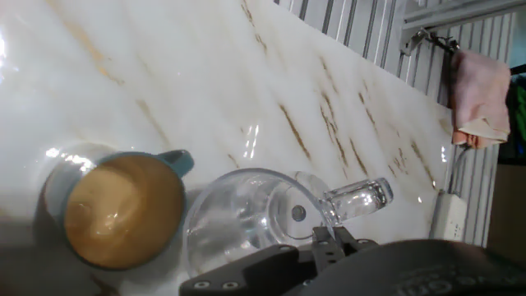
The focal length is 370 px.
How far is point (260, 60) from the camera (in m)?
0.448
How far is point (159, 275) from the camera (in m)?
0.380
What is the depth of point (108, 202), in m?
0.344
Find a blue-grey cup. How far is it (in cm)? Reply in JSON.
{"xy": [116, 198], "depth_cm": 34.8}
